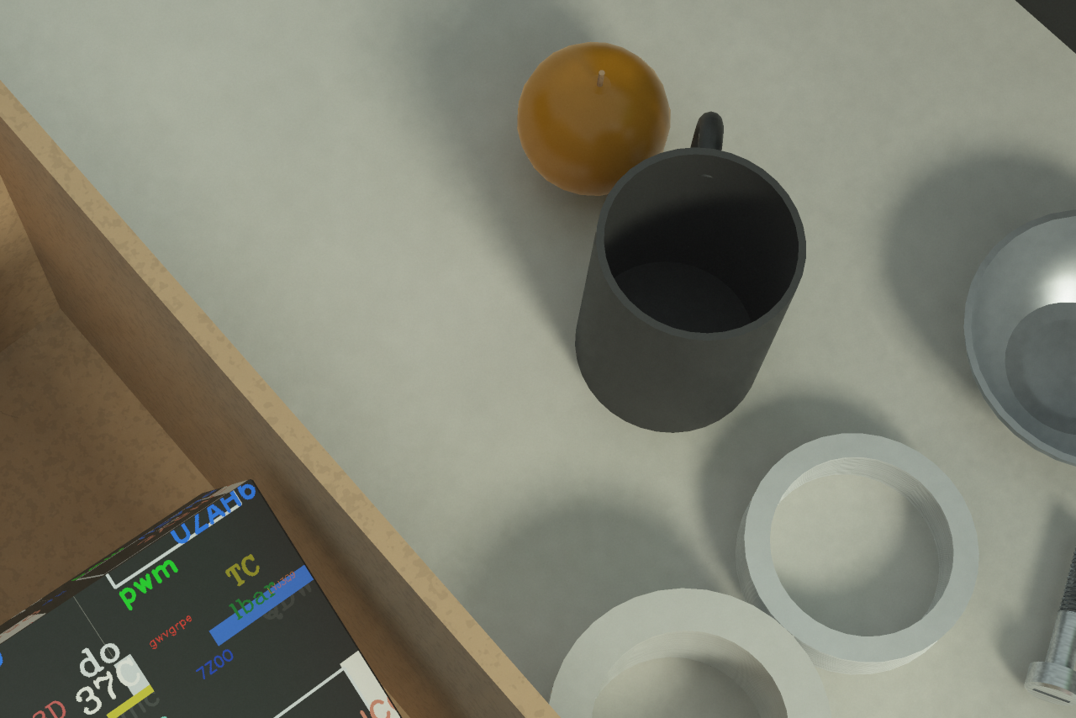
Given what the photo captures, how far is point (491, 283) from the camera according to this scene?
2.810ft

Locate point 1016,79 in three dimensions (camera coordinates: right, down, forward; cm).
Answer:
(22.3, -13.0, 90.9)

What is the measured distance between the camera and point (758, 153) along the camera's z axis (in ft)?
2.910

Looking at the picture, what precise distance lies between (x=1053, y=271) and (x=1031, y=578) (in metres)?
0.137

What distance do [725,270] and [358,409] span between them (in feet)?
0.558

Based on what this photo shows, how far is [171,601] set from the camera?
1.991 ft

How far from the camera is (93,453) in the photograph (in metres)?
0.815

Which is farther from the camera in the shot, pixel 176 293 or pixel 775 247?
pixel 775 247

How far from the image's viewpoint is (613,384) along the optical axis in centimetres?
81.1

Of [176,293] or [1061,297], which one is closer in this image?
[176,293]

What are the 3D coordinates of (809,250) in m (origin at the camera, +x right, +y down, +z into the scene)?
(0.122, -0.049, 0.871)

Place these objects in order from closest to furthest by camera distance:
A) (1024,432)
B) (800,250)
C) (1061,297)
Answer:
(800,250) → (1024,432) → (1061,297)

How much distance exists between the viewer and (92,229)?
24.69 inches

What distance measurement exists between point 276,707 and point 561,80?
1.066ft

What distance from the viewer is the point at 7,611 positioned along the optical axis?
789 millimetres

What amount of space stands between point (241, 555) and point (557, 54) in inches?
12.30

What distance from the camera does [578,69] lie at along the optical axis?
2.718 feet

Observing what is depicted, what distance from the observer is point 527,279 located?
33.79 inches

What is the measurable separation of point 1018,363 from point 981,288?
0.043 m

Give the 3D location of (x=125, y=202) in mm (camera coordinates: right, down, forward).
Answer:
(-182, -69, 860)

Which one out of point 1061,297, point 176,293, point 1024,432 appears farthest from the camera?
point 1061,297

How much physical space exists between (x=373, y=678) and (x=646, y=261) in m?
0.286
